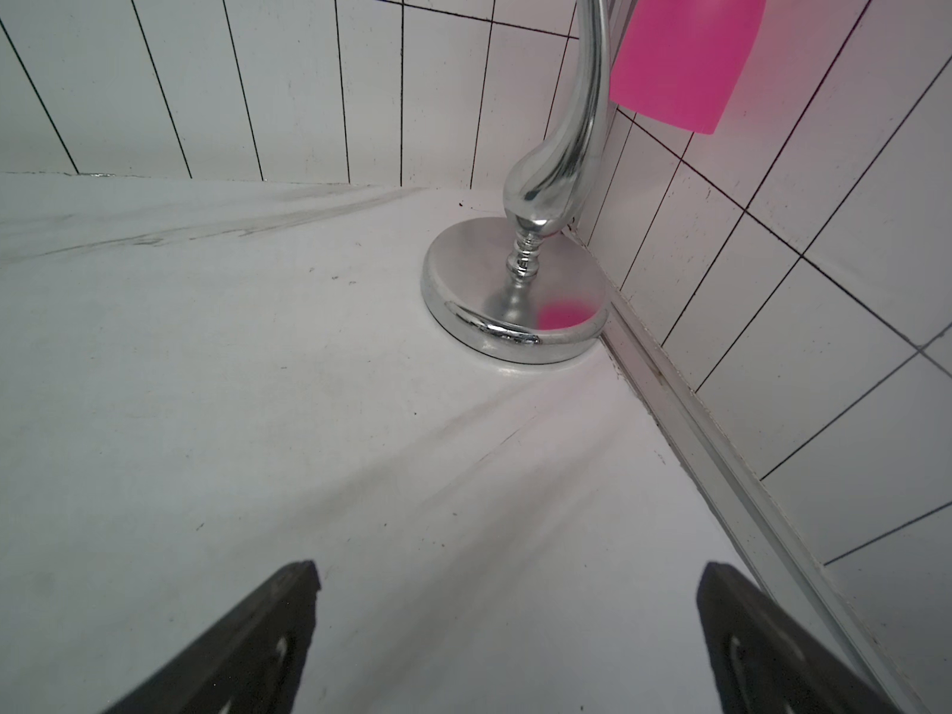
Operator: Say whether the chrome stand @ (510, 310) is less than 3.5 in from the pincer tips.
Robot: no
